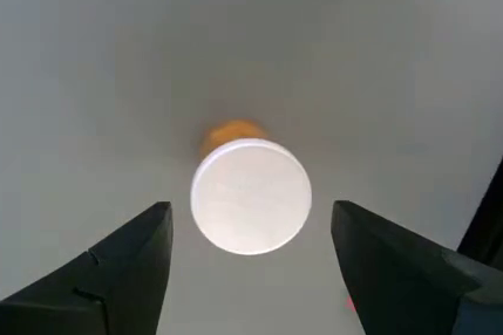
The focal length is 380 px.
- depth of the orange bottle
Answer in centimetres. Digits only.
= 14.5
